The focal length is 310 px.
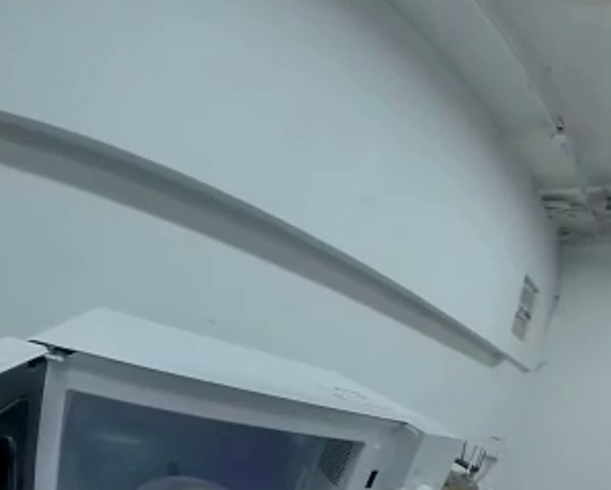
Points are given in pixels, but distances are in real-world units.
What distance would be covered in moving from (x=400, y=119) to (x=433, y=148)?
29.2 cm

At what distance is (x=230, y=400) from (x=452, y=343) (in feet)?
7.73

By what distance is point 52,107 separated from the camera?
932 millimetres

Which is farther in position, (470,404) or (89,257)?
(470,404)

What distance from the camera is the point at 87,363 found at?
0.17m

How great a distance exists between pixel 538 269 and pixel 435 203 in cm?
172.9

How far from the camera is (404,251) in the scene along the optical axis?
1.70 meters

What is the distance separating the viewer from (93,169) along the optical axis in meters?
1.11

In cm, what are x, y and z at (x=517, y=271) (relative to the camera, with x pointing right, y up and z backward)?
(180.5, -12.4, -244.4)

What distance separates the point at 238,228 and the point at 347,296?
0.69m

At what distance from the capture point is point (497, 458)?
96.00 inches

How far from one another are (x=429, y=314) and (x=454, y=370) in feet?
1.94

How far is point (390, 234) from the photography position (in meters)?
1.65

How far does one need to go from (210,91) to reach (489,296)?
7.192ft

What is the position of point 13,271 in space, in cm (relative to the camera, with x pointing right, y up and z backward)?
(-109.4, -1.5, -91.1)

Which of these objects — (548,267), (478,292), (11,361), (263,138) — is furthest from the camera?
(548,267)

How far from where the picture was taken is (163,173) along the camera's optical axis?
3.879 ft

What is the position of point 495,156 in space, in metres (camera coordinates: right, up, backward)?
(1.424, 0.739, -2.301)

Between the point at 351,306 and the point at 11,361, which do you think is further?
the point at 351,306

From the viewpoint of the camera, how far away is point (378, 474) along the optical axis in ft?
0.88

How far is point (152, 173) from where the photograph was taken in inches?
47.27

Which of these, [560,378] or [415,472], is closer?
[415,472]

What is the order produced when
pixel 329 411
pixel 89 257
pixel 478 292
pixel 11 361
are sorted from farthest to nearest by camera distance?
1. pixel 478 292
2. pixel 89 257
3. pixel 329 411
4. pixel 11 361
